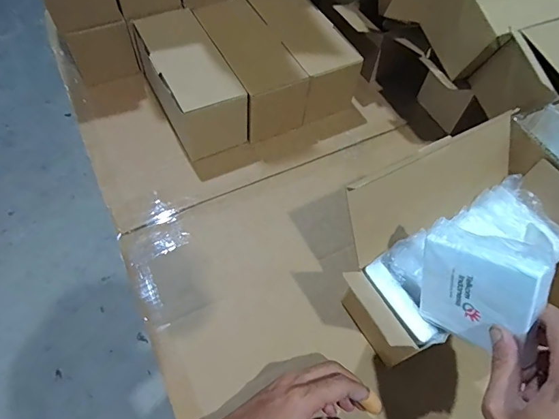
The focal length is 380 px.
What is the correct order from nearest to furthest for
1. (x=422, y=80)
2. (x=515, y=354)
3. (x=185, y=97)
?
(x=515, y=354) < (x=185, y=97) < (x=422, y=80)

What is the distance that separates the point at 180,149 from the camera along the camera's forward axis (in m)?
0.59

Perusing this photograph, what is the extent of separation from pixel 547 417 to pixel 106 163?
0.54 metres

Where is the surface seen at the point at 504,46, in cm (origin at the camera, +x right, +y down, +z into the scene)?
(27.4, -19.9, 47.5)

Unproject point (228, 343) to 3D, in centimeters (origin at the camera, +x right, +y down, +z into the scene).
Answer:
(-5.9, 15.4, 43.5)

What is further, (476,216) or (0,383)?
(0,383)

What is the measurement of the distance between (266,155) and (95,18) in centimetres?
33.2

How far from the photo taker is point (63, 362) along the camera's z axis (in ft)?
3.62

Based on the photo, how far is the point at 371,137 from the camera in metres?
0.62

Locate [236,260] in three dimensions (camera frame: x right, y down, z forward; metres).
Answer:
(-0.055, 0.065, 0.486)

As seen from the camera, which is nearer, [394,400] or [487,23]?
[394,400]

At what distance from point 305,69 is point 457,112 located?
0.793ft

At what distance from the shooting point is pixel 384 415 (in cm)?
39.8

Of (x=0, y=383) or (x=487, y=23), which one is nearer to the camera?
(x=487, y=23)

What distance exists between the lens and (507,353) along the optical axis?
28.4 centimetres

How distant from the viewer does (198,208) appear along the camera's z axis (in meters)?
0.52

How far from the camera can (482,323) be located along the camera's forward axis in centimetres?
31.4

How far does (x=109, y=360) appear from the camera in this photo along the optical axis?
3.620 ft

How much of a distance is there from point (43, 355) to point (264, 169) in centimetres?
98.8

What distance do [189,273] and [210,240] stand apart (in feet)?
0.17

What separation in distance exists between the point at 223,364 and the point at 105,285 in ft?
3.14

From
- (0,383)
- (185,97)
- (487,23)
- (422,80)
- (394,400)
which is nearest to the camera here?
(394,400)

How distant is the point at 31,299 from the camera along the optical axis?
3.928 ft
